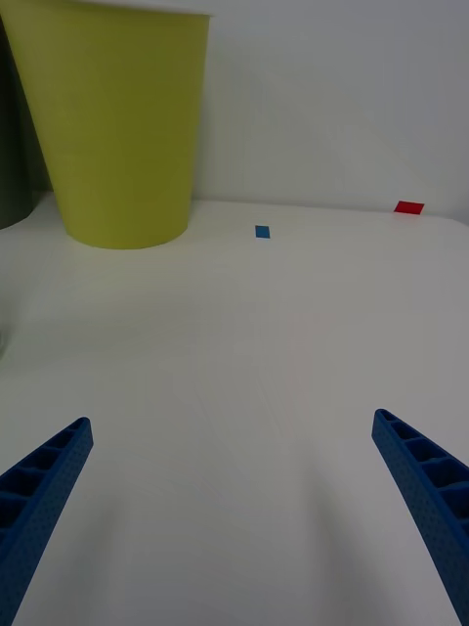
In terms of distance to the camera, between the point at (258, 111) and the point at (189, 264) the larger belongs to the point at (258, 111).
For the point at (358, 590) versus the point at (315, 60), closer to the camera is the point at (358, 590).
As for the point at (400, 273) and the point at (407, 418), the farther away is the point at (400, 273).
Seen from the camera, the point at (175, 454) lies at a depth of 239 millimetres.
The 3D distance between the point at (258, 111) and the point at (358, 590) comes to 535 millimetres.
